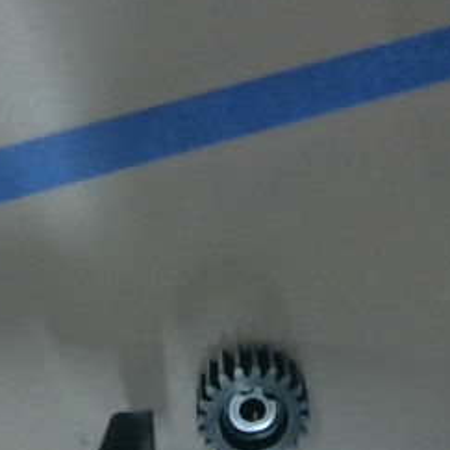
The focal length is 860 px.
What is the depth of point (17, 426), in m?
0.169
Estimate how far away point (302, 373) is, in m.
0.172
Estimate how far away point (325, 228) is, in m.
0.166
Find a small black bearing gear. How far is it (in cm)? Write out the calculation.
Pixel: (252, 395)
Opposite edges: (197, 405), (308, 405)
Span in the image = 308 − 197 = 111 px
Physical span ≈ 2.1 cm
Depth = focal length × physical span ÷ span in the image = 860 × 2.1 ÷ 111 = 16.3 cm
